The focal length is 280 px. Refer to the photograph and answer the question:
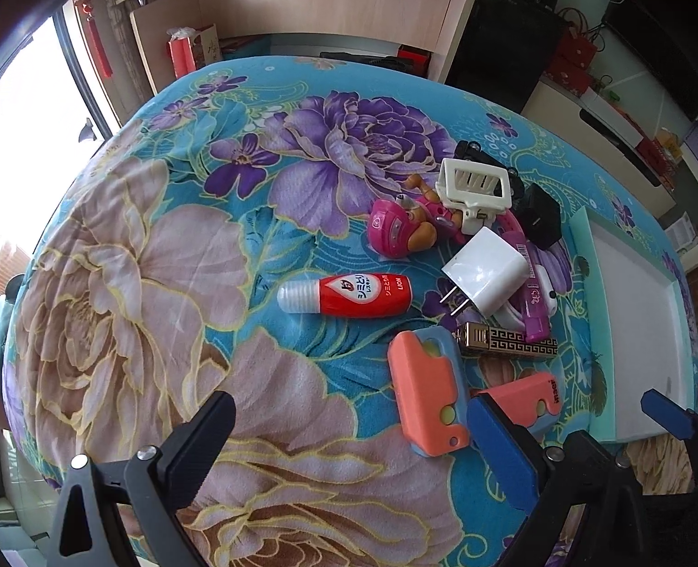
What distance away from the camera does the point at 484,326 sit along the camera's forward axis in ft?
0.50

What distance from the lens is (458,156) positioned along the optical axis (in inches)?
8.32

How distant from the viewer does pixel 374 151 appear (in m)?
0.23

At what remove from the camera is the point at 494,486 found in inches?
4.92

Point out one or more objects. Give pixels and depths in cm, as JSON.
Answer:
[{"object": "white clip", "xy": [474, 185], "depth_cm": 18.0}, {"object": "white charger", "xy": [484, 273], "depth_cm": 15.1}, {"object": "gold patterned lighter", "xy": [506, 343], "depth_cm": 14.9}, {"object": "pink toy pup", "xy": [401, 227], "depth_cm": 15.9}, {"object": "red glue tube", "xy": [345, 294], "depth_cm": 15.3}]

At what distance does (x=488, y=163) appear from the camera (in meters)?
0.21

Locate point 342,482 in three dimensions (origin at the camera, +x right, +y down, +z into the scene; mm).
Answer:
(-4, 108, 125)

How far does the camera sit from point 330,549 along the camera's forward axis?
106mm

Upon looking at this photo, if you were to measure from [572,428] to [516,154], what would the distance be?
289 mm

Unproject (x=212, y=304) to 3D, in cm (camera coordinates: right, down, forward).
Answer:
(-8.5, 1.2, 15.9)

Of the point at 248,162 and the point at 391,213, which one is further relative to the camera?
the point at 248,162

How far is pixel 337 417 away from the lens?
141 mm

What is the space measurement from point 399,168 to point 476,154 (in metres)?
0.07

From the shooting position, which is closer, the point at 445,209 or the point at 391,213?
the point at 391,213

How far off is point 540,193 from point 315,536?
1.051 feet

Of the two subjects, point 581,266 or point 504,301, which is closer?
point 504,301

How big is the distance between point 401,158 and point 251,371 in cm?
21.2

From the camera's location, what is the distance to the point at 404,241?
163 mm
